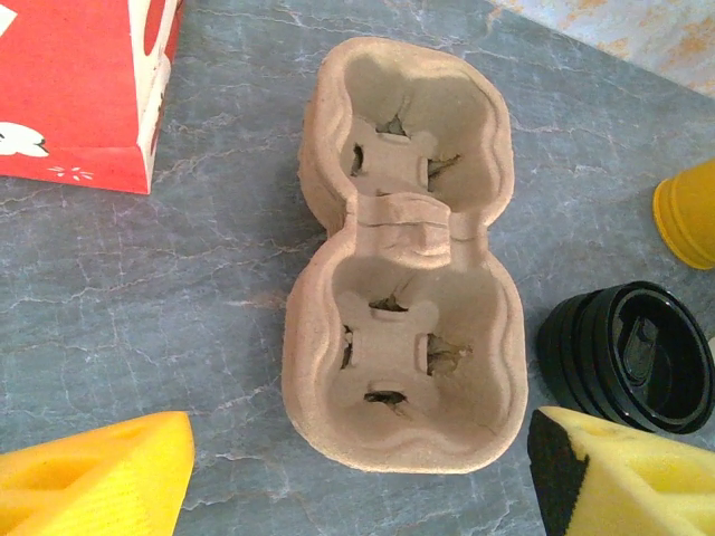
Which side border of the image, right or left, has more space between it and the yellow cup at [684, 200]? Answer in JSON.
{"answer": "left"}

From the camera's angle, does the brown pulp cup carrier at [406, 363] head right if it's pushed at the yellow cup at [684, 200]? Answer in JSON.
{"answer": "yes"}

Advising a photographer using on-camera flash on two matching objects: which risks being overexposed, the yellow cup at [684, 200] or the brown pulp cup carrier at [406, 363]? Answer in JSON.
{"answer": "the brown pulp cup carrier"}

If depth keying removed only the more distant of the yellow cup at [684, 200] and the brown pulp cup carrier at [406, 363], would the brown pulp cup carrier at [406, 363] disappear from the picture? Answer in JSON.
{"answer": "no"}

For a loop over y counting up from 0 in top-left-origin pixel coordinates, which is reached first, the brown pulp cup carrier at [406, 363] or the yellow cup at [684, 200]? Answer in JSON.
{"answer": "the yellow cup"}

